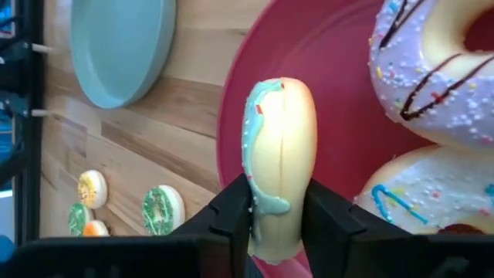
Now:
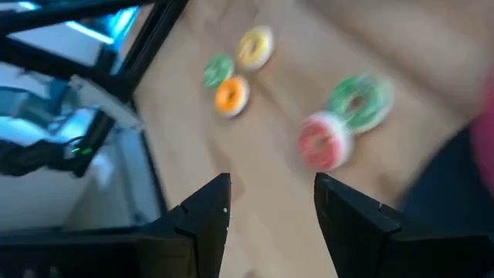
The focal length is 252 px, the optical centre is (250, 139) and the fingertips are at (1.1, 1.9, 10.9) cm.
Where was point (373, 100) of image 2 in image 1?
[165, 206]
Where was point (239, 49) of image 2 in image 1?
[80, 193]
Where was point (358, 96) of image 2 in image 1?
[157, 207]
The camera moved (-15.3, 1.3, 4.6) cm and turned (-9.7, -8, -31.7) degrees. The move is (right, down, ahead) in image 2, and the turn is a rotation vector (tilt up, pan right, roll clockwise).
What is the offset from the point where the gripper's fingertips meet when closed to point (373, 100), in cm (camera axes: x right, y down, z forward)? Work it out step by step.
Match in image 1: (165, 206)
Lens distortion: small
Corrected for the turn = (165, 206) rotated by (9.7, 8, 31.7) degrees = (192, 120)
Parallax in x = 192 − 373 = -181 px
Pixels from centre = 192 − 250 = -58 px
Depth = (focal length × move right − pixels from centre × move ahead) ÷ parallax = (252 × (-15.3) − (-58) × 4.6) ÷ (-181) = (-3855.6 − (-266.8)) ÷ (-181) = -3588.8 ÷ (-181) = 19.8 cm
Right of the camera ≈ 9.8 cm
Down from the camera ≈ -3.2 cm
Offset = (right, down, depth) − fingertips = (9.8, -3.2, 19.8) − (1.1, 1.9, 10.9) = (8.7, -5.1, 8.9) cm
If I closed now, would that point be between the fingertips? no
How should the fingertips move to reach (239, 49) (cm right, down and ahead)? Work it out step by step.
Match in image 1: (80, 193)
Lens distortion: small
Corrected for the turn = (80, 193) rotated by (9.7, 8, 31.7) degrees = (133, 68)
Parallax in x = 133 − 239 = -106 px
Pixels from centre = 133 − 250 = -117 px
Depth = (focal length × move right − pixels from centre × move ahead) ÷ parallax = (252 × (-15.3) − (-117) × 4.6) ÷ (-106) = (-3855.6 − (-538.2)) ÷ (-106) = -3317.4 ÷ (-106) = 31.3 cm
Right of the camera = (x − centre x) × depth ÷ focal length = (239 − 250) × 31.3 ÷ 252 = -1.4 cm
Down from the camera = (y − centre y) × depth ÷ focal length = (49 − 139) × 31.3 ÷ 252 = -11.2 cm
Offset = (right, down, depth) − fingertips = (-1.4, -11.2, 31.3) − (1.1, 1.9, 10.9) = (-2.5, -13.1, 20.4) cm
If I closed now, would that point be between the fingertips? no
